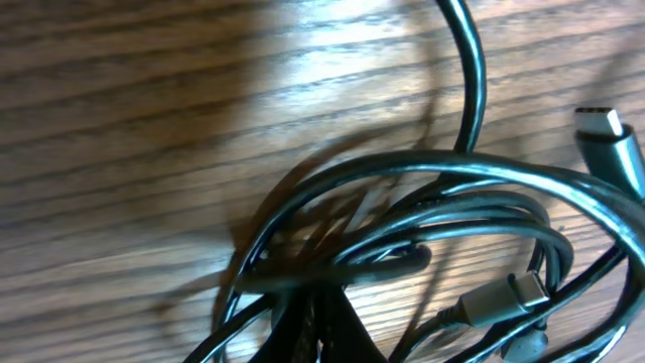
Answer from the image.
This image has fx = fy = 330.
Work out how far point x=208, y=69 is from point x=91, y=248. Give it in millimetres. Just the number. 55
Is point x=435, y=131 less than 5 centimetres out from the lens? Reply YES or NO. NO
